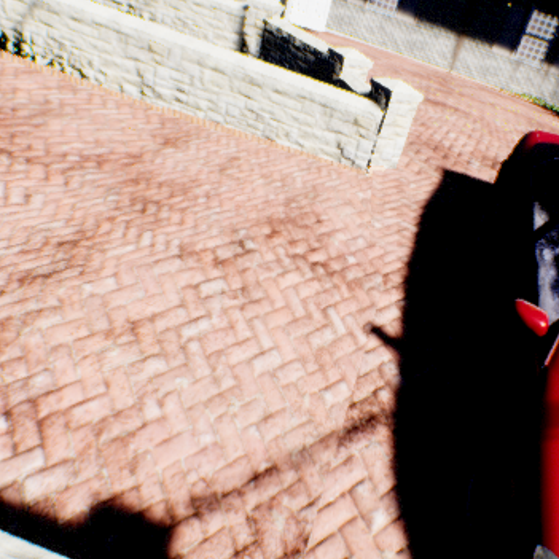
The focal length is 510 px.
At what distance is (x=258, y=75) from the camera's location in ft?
18.5

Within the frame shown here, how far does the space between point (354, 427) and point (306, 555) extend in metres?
0.86

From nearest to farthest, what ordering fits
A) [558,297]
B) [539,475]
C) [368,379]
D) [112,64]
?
[539,475]
[558,297]
[368,379]
[112,64]

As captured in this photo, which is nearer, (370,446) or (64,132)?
(370,446)

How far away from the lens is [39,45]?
6465mm

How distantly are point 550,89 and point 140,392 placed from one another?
16562mm

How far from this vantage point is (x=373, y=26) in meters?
16.1

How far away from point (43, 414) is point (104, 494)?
59 centimetres

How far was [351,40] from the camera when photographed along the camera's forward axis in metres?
16.4

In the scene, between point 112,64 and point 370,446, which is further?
point 112,64

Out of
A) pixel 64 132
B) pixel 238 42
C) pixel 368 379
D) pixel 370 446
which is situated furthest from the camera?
pixel 238 42

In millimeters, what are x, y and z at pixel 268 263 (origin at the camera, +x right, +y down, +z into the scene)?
(-65, -149, 4406)

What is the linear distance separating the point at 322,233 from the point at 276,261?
25.6 inches

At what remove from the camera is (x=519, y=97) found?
46.7 feet

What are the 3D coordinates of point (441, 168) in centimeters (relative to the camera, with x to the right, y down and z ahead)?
(213, -146, 631)

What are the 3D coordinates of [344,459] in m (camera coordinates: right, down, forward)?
(0.45, 1.17, 3.40)

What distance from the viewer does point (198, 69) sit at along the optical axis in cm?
589

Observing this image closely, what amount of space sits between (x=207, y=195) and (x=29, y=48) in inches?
134

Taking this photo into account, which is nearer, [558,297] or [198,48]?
[558,297]

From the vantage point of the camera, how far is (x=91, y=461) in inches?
122

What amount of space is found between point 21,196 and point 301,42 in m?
4.33

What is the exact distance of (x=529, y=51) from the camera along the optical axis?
18.0 metres

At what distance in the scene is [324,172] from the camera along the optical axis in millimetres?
5674
